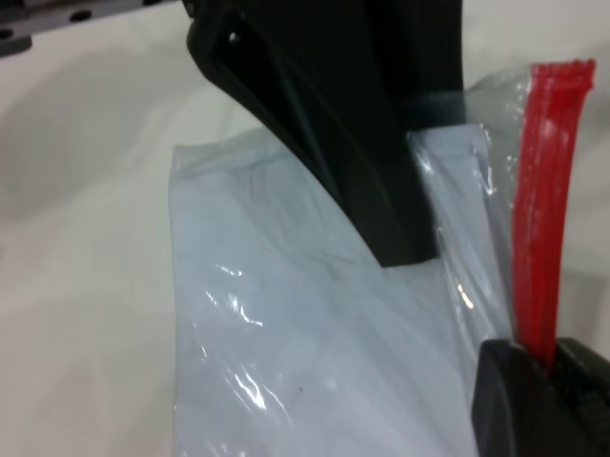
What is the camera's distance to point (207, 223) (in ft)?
1.019

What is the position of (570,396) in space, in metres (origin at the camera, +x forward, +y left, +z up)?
(0.104, -0.048, -0.029)

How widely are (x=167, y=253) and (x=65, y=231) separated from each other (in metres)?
0.081

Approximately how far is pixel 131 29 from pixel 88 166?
0.317ft

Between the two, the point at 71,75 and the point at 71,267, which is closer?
the point at 71,267

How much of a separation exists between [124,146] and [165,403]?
15.8 centimetres

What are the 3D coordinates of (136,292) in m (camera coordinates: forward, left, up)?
(0.319, 0.089, -0.033)

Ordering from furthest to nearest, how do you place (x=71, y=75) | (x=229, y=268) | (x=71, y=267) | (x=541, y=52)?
(x=71, y=75) > (x=71, y=267) > (x=229, y=268) > (x=541, y=52)

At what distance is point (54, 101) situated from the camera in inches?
15.58

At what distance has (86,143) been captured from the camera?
37.1 centimetres

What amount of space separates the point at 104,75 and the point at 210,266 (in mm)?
166

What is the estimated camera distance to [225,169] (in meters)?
0.316

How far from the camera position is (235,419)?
0.269 metres

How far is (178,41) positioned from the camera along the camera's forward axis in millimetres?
361

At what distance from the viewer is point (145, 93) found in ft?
1.184

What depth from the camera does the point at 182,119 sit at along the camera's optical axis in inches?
13.45

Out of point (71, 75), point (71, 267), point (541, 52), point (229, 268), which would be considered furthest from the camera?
point (71, 75)

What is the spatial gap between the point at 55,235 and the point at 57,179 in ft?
0.127

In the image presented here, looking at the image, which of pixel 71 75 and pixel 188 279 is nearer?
pixel 188 279

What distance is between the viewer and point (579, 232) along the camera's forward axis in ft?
0.754

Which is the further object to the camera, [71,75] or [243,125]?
[71,75]

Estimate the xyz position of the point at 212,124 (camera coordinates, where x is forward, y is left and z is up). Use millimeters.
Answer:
(331, 50, 62)

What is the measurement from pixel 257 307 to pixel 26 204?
19.1 centimetres
